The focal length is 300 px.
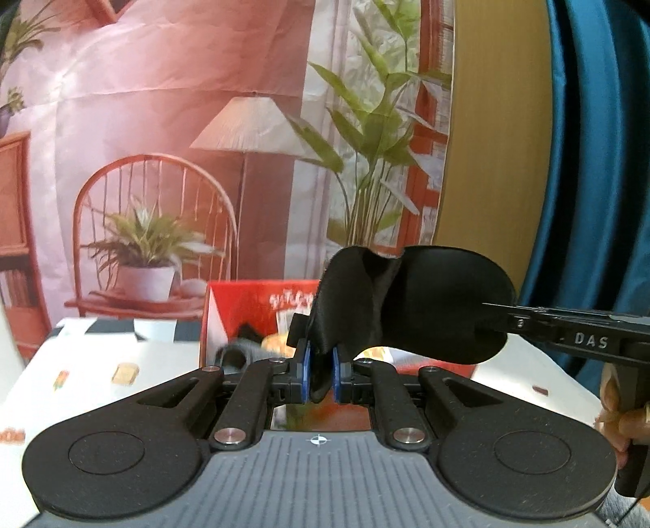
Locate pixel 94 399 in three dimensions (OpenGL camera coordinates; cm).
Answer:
(-31.7, -17.8, -31.3)

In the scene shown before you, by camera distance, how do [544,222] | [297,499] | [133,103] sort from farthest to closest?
1. [544,222]
2. [133,103]
3. [297,499]

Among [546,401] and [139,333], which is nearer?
[546,401]

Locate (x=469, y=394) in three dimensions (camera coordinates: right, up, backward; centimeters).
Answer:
(4.5, -3.6, -7.8)

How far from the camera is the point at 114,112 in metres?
0.48

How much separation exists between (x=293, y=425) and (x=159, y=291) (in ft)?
1.77

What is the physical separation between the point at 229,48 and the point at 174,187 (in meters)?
0.33

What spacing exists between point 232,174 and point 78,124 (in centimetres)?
40.7

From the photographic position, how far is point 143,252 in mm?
613

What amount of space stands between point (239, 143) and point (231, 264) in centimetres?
27.5

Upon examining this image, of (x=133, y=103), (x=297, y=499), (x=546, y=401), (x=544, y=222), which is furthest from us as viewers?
(x=544, y=222)

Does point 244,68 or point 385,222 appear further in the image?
point 385,222

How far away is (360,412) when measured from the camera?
28.1 centimetres

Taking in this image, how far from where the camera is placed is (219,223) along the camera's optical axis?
64.2cm

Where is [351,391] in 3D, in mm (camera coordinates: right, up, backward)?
(11, -40, -97)

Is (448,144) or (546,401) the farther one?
(448,144)

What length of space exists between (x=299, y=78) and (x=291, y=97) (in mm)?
51

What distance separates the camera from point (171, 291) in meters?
0.67

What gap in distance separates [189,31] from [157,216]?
42.9 centimetres

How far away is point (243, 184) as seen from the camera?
62.5cm

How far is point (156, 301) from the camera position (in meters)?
0.66

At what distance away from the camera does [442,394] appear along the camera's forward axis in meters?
0.08

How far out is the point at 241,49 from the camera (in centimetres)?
50.8
